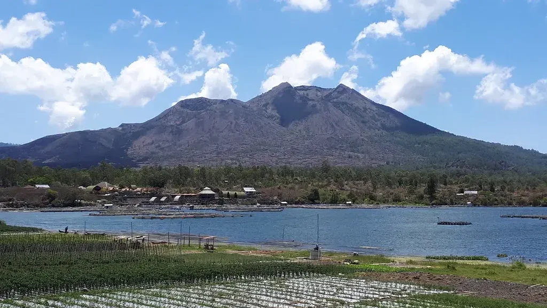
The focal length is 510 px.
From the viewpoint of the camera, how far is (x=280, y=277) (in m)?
26.9

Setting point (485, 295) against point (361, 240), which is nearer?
point (485, 295)

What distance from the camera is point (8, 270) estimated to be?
25.0 m

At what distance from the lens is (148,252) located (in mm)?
36406

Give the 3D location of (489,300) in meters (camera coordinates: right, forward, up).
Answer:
(8.40, 19.84, -5.71)

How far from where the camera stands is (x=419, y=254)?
152 ft

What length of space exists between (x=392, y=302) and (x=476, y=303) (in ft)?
10.1

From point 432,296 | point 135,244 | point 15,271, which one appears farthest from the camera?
point 135,244

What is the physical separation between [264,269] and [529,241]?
44.7m

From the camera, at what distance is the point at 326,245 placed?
54.6m

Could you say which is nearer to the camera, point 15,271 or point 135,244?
point 15,271

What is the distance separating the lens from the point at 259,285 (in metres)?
24.2

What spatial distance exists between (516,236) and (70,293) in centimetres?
6071

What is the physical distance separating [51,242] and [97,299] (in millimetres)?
21357

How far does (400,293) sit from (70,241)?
28.7 m

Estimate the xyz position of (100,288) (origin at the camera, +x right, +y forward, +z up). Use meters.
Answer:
(-7.77, 22.88, -6.03)

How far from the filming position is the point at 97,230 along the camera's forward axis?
7000 cm

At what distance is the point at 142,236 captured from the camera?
48656 millimetres

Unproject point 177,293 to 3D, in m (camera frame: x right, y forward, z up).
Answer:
(-4.06, 21.62, -5.93)

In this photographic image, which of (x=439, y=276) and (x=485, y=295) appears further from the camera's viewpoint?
(x=439, y=276)

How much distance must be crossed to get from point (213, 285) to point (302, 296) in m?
4.76

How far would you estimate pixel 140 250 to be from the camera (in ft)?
121

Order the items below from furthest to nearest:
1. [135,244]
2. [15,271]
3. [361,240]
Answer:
[361,240] → [135,244] → [15,271]
